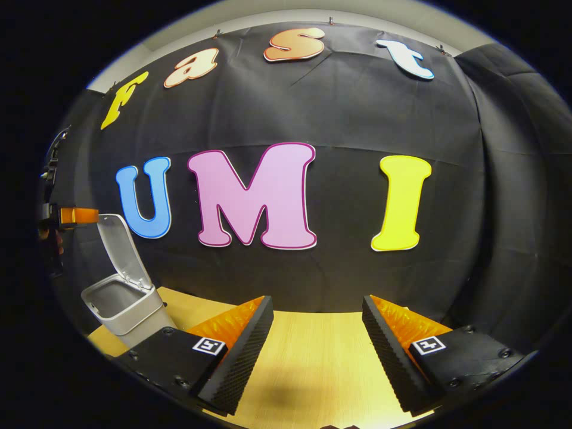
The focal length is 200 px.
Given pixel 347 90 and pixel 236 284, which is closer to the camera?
pixel 347 90

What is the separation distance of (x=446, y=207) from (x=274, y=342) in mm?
743

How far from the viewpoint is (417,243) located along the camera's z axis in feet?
1.578

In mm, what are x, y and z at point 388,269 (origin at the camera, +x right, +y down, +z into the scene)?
(322, 200, 516)

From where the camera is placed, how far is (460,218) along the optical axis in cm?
43.8

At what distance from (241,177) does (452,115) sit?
28.77 inches

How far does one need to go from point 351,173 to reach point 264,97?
343 mm

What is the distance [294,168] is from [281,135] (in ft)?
0.350

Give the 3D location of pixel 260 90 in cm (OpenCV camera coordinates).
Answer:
(-8.8, -39.7, 43.1)

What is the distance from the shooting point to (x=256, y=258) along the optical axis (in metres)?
0.556

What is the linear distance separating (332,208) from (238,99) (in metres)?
0.443

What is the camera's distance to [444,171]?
41.6 cm

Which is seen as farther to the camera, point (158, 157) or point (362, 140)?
point (158, 157)

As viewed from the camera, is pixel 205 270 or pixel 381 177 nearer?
pixel 381 177

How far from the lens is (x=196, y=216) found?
21.10 inches

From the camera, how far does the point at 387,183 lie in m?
0.450

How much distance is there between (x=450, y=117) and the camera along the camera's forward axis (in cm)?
36.9

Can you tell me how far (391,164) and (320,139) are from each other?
0.660 feet

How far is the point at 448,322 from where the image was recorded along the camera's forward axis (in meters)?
0.480

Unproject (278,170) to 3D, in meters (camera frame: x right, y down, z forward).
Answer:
(-0.021, -0.126, 0.468)

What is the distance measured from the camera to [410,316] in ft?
0.275
